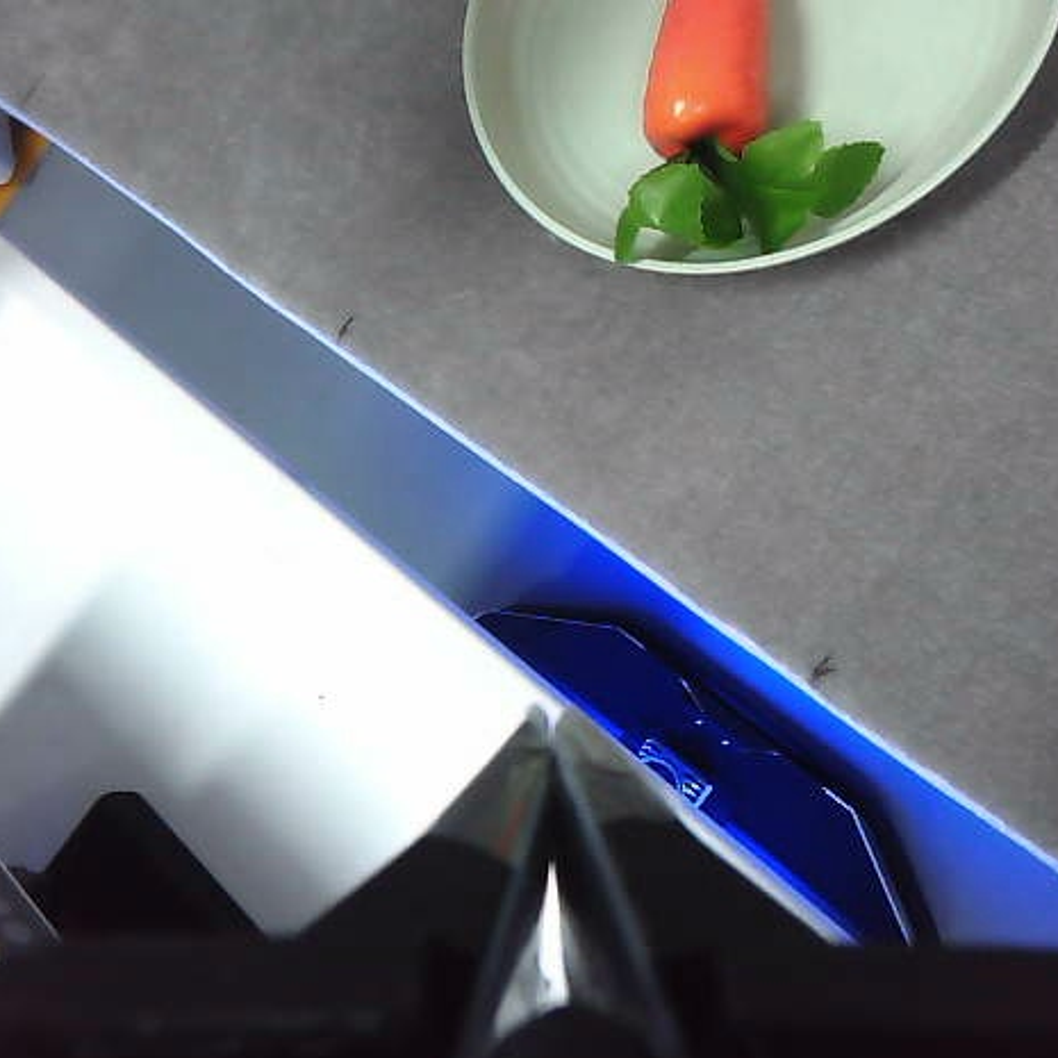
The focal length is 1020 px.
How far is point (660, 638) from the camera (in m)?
1.102
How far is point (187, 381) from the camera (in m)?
0.423
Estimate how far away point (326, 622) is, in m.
0.374
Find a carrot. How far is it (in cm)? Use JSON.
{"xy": [711, 55], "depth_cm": 32.0}
